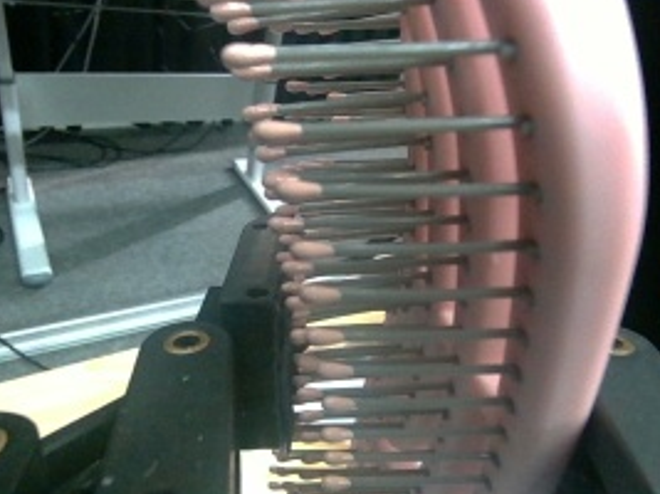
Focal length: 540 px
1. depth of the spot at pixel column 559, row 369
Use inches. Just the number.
2.5
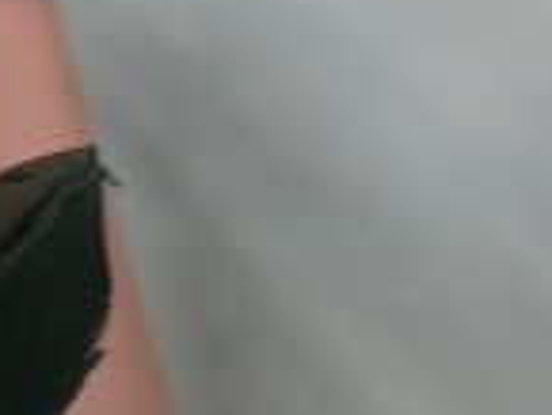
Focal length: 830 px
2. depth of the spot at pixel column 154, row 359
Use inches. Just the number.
6.8
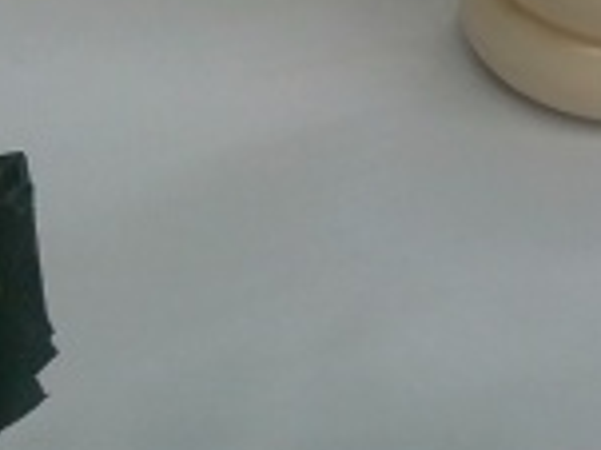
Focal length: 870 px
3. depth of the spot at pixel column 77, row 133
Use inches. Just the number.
11.1
